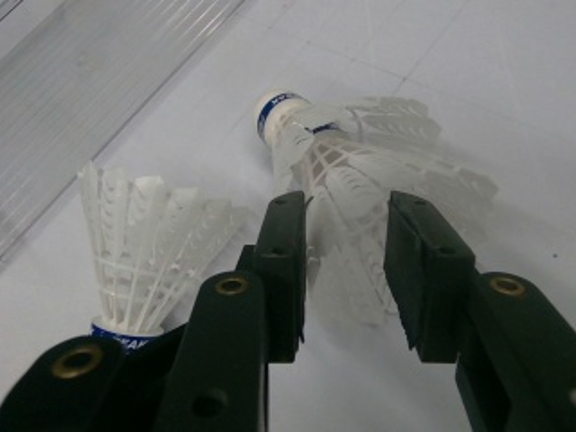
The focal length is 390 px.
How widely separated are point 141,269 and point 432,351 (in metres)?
0.097

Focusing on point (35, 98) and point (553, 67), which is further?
point (35, 98)

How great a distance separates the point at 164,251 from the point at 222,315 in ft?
0.244

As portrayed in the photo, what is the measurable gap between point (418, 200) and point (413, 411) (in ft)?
0.233

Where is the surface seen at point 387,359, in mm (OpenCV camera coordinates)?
(34, 49, 130)

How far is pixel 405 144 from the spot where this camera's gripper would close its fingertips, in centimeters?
4.6

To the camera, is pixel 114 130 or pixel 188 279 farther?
pixel 114 130

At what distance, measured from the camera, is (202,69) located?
0.734ft

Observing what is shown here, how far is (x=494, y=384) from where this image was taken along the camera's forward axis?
0.061 metres

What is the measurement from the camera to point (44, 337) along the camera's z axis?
182mm

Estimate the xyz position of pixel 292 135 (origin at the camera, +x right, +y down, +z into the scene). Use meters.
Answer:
(0.002, -0.029, 0.140)

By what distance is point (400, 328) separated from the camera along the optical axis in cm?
13.2

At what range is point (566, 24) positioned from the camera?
0.525 ft

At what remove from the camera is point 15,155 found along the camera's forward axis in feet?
0.798

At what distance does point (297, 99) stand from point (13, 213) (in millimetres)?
172

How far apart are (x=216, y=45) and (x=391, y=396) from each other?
0.663 ft

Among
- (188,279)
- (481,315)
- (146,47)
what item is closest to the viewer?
(481,315)

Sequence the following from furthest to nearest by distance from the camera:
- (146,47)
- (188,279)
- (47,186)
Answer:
1. (146,47)
2. (47,186)
3. (188,279)

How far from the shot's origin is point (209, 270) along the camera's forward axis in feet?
0.554

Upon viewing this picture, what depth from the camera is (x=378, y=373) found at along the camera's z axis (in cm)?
12.9

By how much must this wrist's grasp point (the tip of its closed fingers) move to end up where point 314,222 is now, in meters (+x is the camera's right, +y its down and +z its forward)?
(-0.009, -0.007, 0.000)

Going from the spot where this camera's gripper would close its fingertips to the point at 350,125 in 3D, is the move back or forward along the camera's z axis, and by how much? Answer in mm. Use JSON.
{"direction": "forward", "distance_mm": 23}

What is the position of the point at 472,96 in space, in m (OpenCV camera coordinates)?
(0.078, -0.051, 0.160)

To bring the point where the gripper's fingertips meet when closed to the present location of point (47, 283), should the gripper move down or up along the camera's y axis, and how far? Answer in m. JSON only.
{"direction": "down", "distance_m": 0.024}

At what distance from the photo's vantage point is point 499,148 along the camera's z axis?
0.147m

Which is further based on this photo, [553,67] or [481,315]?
[553,67]
